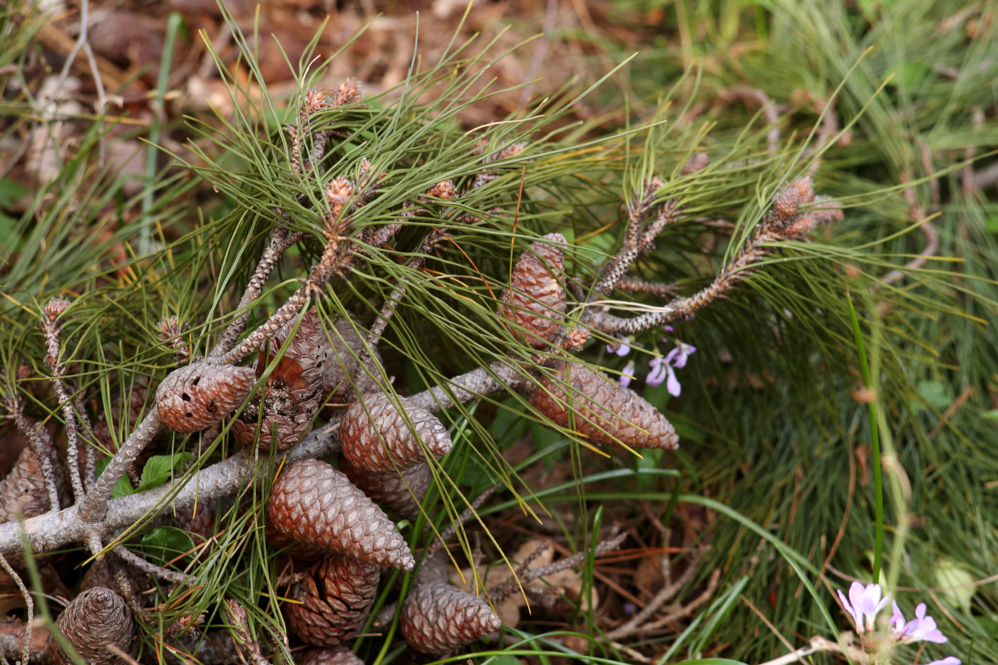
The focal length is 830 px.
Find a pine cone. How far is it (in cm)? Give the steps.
Location: (602, 410)
Endpoints: (540, 385), (678, 440)
Size in the image = √((678 − 540)² + (440 − 385)²) = 149 px
Physical size ≈ 8.0 cm
Depth = focal length × physical size / size in the image = 830 × 8.0 / 149 = 44.6 cm
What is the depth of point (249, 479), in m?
0.423
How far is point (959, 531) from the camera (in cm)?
59.5
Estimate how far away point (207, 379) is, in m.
0.376
